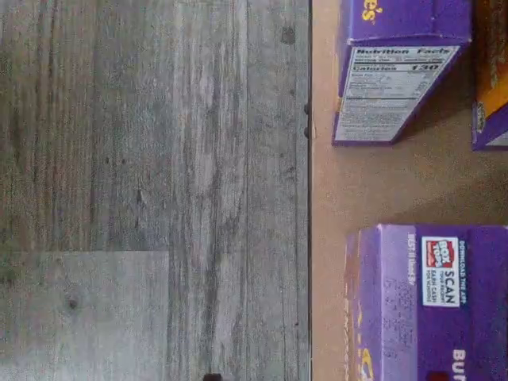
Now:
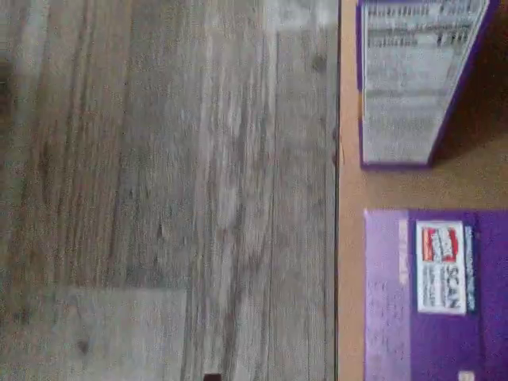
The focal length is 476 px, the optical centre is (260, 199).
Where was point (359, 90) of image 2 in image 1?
[340, 96]
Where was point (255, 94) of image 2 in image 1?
[226, 64]
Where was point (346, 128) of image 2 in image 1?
[316, 106]
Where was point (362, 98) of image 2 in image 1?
[341, 101]
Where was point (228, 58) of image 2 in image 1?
[198, 26]
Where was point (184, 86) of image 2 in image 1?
[155, 54]
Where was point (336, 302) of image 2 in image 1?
[309, 261]
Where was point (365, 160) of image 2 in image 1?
[337, 139]
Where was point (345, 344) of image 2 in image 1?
[317, 296]
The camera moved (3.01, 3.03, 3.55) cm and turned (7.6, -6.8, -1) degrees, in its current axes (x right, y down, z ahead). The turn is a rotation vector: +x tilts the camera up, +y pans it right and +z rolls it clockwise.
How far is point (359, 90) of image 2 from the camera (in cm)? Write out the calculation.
Match in image 1: (340, 96)
Lens distortion: small
With the camera's turn undone = (340, 96) rotated by (-7.6, 6.8, 1) degrees = (399, 161)
Disparity in y = 161 - 90 = 71 px
Pixels from centre = 161 - 199 = -38 px
Depth = (focal length × move down - pixels from centre × move ahead) / disparity = (476 × 3.03 - (-38) × 3.55) / 71 = (1442.28 - (-134.9)) / 71 = 1577.18 / 71 = 22.2 cm
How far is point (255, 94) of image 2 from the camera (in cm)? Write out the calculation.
Match in image 1: (226, 64)
Lens distortion: small
With the camera's turn undone = (226, 64) rotated by (-7.6, 6.8, 1) degrees = (285, 130)
Disparity in y = 130 - 94 = 36 px
Pixels from centre = 130 - 199 = -69 px
Depth = (focal length × move down - pixels from centre × move ahead) / disparity = (476 × 3.03 - (-69) × 3.55) / 36 = (1442.28 - (-244.95)) / 36 = 1687.23 / 36 = 46.9 cm
